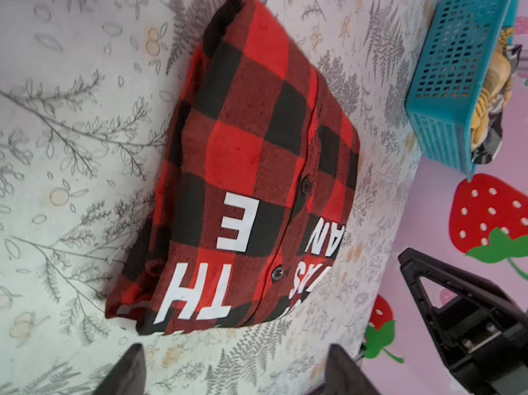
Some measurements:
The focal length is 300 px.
- What's the remaining forward stroke to the cloth located at (233, 252)? Reply in plain English.
- Depth-wise, along the approach, the cloth located at (233, 252) lies in front of the fingers by 10.0 cm.
- L/R offset to the cloth located at (233, 252) from the tips? Reply in plain English.
- Lining my fingers up with the cloth located at (233, 252) takes a sideways move of 0.2 cm to the left.
